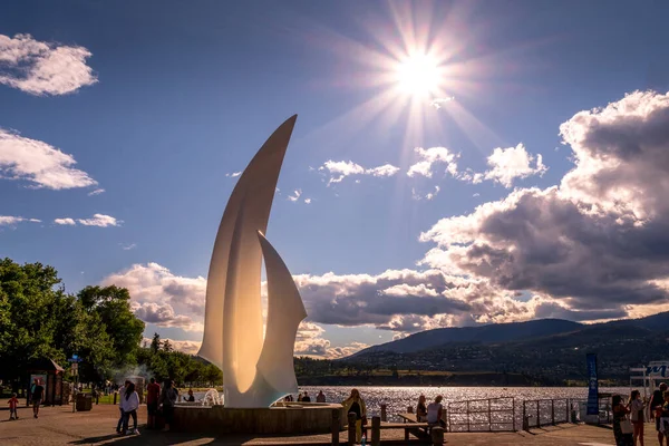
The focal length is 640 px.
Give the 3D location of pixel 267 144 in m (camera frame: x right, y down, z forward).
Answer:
(-2.66, -3.11, 25.38)

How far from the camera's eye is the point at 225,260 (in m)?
25.8

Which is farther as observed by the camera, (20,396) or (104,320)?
(104,320)

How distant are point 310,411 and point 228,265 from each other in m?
6.84

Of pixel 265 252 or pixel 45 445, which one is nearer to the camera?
pixel 45 445

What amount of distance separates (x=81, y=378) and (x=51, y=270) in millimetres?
11824

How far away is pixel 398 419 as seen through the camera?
51781mm

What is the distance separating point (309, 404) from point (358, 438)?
29.9 feet

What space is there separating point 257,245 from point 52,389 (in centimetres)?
2119

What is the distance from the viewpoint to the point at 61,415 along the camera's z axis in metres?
29.7

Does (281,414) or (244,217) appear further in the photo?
(244,217)

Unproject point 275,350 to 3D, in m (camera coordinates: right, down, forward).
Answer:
(-2.02, 4.40, 22.16)

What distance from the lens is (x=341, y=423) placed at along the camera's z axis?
2116 cm

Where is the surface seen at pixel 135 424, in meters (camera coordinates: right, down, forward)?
(-6.45, 6.52, 20.81)

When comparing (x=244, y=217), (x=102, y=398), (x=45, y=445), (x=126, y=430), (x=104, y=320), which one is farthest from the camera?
(x=104, y=320)

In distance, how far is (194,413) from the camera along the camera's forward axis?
821 inches

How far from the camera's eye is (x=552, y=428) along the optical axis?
26000 millimetres

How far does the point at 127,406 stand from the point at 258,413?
442 cm

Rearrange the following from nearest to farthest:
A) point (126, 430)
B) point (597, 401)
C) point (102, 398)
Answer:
point (126, 430) < point (597, 401) < point (102, 398)

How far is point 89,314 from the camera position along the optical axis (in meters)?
71.0

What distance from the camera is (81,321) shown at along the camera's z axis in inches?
2334

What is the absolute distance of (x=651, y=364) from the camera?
3269cm

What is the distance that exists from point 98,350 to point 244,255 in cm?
4034
